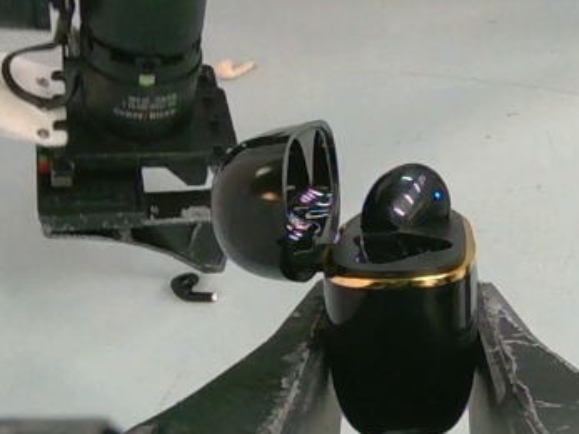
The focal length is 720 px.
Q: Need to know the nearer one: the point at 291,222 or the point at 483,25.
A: The point at 291,222.
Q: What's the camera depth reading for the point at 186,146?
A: 382 millimetres.
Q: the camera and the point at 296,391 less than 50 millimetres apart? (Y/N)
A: N.
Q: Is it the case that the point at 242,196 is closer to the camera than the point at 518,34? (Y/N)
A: Y.
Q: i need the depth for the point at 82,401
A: 462 millimetres.
